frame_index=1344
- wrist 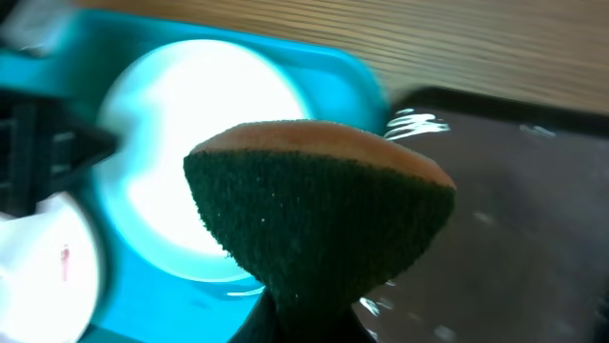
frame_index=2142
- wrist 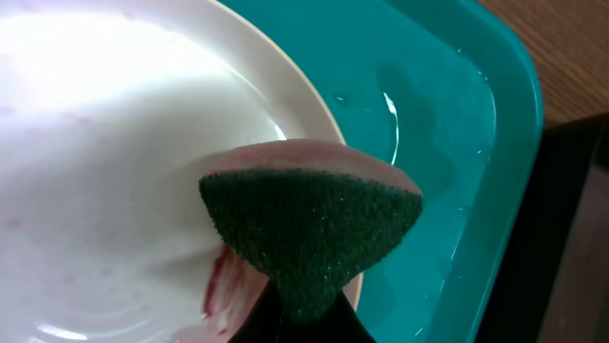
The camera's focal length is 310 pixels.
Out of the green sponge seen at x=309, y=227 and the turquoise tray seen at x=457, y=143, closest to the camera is the green sponge.
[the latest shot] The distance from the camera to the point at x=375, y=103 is 0.145 m.
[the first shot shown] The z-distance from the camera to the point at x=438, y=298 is 0.237 m.
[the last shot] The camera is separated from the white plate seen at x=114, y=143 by 0.110 m.
